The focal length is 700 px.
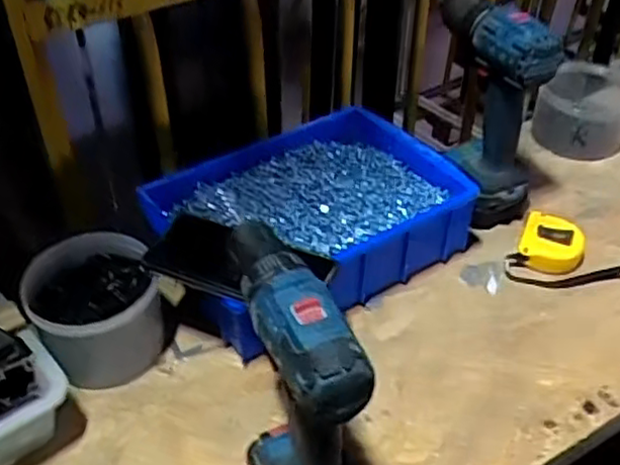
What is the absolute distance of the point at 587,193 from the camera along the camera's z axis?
828 mm

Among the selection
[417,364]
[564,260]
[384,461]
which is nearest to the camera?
[384,461]

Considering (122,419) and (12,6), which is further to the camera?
(12,6)

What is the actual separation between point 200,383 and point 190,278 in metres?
0.10

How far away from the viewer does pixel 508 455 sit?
1.913ft

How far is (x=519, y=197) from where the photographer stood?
77.3 cm

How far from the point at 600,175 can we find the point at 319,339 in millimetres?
595

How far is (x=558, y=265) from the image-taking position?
72.6cm

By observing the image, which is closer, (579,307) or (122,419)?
(122,419)

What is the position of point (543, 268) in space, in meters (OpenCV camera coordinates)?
(0.240, 0.037, 0.731)

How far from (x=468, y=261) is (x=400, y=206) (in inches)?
3.74

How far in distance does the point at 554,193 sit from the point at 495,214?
98mm

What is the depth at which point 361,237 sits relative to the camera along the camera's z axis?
0.68 meters

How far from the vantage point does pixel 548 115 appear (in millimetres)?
942

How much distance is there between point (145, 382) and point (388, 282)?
0.26 metres

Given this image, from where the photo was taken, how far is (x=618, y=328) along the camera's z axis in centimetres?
68.3

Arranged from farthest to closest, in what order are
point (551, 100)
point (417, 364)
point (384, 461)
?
1. point (551, 100)
2. point (417, 364)
3. point (384, 461)

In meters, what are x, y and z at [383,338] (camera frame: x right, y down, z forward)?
(0.070, 0.100, 0.669)

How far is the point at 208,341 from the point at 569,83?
574 millimetres

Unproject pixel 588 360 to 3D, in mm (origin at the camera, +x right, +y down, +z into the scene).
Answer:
(254, 117, 654)

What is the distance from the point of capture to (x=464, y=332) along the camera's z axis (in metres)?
0.68

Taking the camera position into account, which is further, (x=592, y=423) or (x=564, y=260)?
(x=564, y=260)

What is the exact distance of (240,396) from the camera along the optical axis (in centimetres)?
62.8
